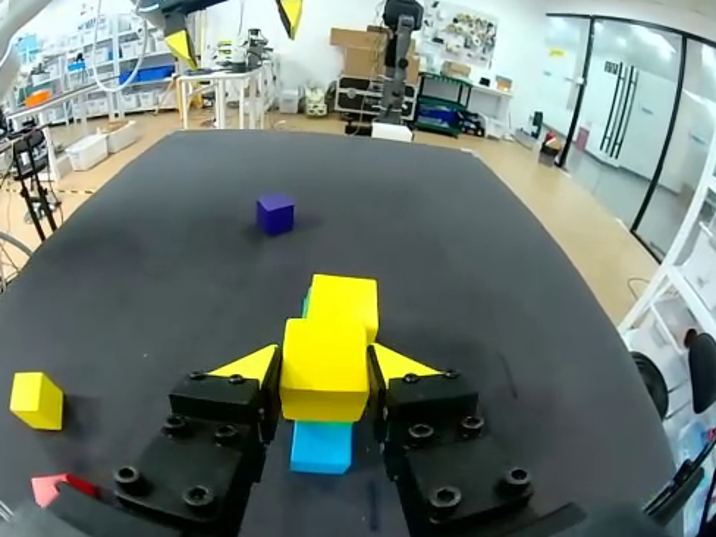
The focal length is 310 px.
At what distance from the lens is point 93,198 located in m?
0.314

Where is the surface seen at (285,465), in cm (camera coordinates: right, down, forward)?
(-3.9, 11.6, 15.0)

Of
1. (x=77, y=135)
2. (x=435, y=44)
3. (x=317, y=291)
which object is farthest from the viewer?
(x=435, y=44)

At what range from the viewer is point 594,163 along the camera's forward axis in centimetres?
299.0

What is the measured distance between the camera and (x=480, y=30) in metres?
3.182

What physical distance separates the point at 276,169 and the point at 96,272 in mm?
294

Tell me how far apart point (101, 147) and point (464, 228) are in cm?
320.7

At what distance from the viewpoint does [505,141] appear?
13.211 feet

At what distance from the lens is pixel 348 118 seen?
11.318 feet

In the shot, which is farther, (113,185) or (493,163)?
(493,163)

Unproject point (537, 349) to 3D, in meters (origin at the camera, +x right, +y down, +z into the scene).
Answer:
(0.161, 0.076, 0.238)

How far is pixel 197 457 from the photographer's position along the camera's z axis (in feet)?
0.163

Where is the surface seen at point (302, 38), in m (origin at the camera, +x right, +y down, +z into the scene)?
(-0.663, -2.942, 3.143)

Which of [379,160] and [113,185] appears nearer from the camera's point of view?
[113,185]

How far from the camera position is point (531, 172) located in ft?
10.184

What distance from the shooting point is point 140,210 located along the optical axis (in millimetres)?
310

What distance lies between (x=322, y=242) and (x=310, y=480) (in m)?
0.225

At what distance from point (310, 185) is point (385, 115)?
2286 mm

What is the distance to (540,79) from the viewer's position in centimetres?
362.4

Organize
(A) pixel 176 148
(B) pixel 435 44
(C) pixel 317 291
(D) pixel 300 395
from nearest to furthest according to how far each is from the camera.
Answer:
(D) pixel 300 395 → (C) pixel 317 291 → (A) pixel 176 148 → (B) pixel 435 44

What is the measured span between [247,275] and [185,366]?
0.104 meters

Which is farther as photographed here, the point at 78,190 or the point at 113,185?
the point at 78,190

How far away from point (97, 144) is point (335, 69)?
9.970ft
